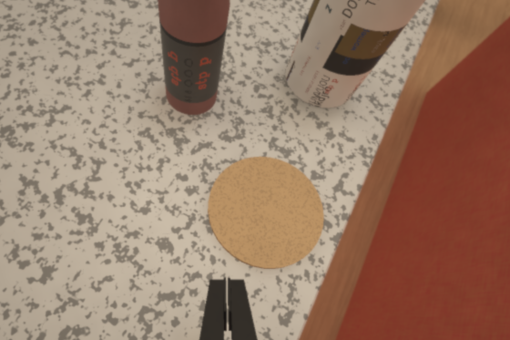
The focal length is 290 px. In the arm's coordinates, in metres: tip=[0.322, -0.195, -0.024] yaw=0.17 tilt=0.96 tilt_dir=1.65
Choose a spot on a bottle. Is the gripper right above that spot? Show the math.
Bottle: pixel (192, 44)
Where the gripper would land if it went straight down: (214, 295)
Offset right in the image: about -0.020 m
Offset up in the image: about 0.144 m
Image right, in the arm's axes = (cos(yaw), sin(yaw)) = (cos(0.17), sin(0.17)) = (0.986, 0.169)
Image up, in the arm's axes = (-sin(yaw), cos(yaw)) = (-0.169, 0.986)
Move = offset right * image right + offset up * image up = -0.020 * (0.986, 0.169) + 0.144 * (-0.169, 0.986) = (-0.044, 0.139) m
Goal = tip + move = (0.322, -0.195) + (-0.044, 0.139) = (0.278, -0.056) m
Length of the move = sqrt((-0.044)^2 + 0.139^2) = 0.146 m
Lined up (within 0.02 m)? 0.146 >= 0.02, so no
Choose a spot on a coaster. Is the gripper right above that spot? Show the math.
Coaster: pixel (265, 212)
Where the gripper would land if it went straight down: (214, 295)
Offset right in the image: about 0.038 m
Offset up in the image: about 0.058 m
Image right, in the arm's axes = (cos(yaw), sin(yaw)) = (cos(0.17), sin(0.17)) = (0.986, 0.169)
Image up, in the arm's axes = (-sin(yaw), cos(yaw)) = (-0.169, 0.986)
Move = offset right * image right + offset up * image up = 0.038 * (0.986, 0.169) + 0.058 * (-0.169, 0.986) = (0.028, 0.064) m
Goal = tip + move = (0.322, -0.195) + (0.028, 0.064) = (0.350, -0.131) m
Length of the move = sqrt(0.028^2 + 0.064^2) = 0.070 m
Lined up (within 0.02 m)? 0.070 >= 0.02, so no
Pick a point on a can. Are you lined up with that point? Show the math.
Can: pixel (347, 39)
Where the gripper would land if it went straight down: (214, 295)
Offset right in the image: about 0.084 m
Offset up in the image: about 0.161 m
Image right, in the arm's axes = (cos(yaw), sin(yaw)) = (cos(0.17), sin(0.17)) = (0.986, 0.169)
Image up, in the arm's axes = (-sin(yaw), cos(yaw)) = (-0.169, 0.986)
Move = offset right * image right + offset up * image up = 0.084 * (0.986, 0.169) + 0.161 * (-0.169, 0.986) = (0.056, 0.173) m
Goal = tip + move = (0.322, -0.195) + (0.056, 0.173) = (0.378, -0.022) m
Length of the move = sqrt(0.056^2 + 0.173^2) = 0.182 m
Lined up (within 0.02 m)? 0.182 >= 0.02, so no
